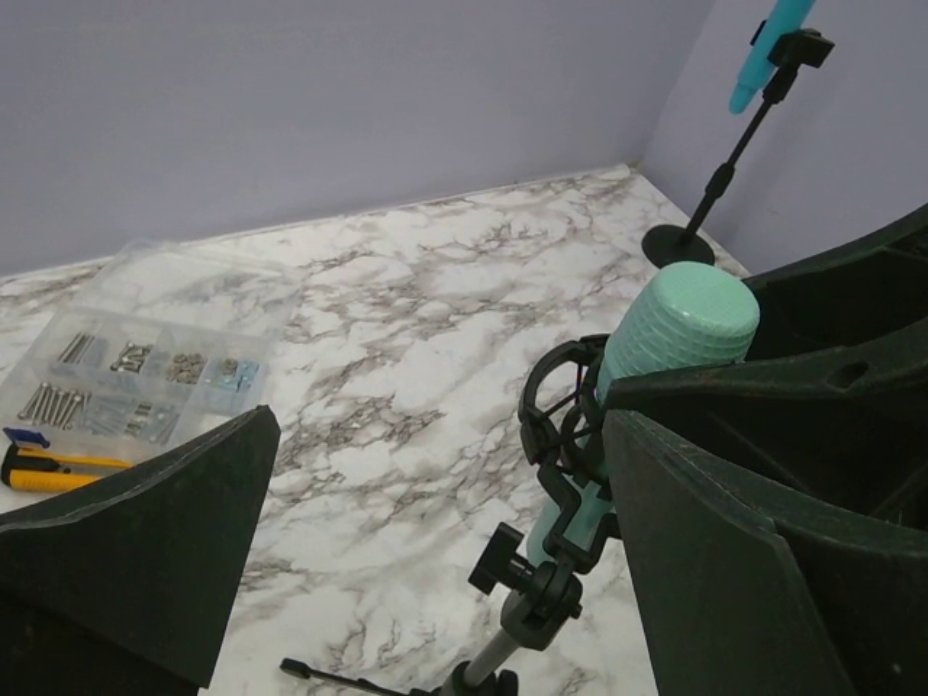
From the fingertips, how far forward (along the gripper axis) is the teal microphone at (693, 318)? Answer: 3.9cm
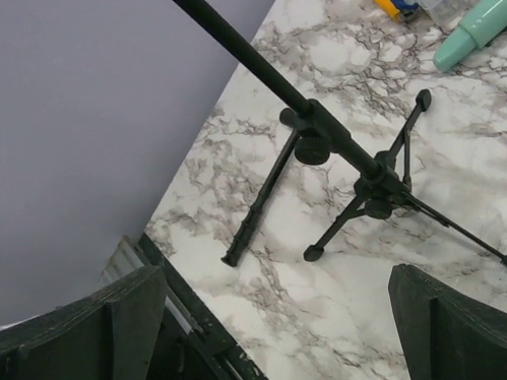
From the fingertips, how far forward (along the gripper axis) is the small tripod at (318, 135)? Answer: 11.1cm
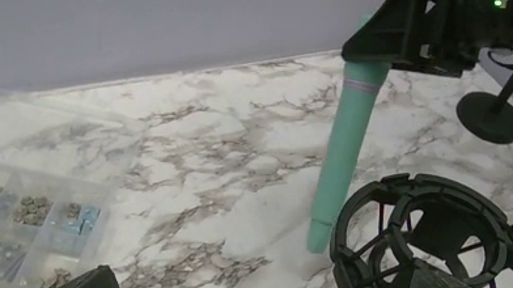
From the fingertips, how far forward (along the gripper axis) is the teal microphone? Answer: 35.1cm
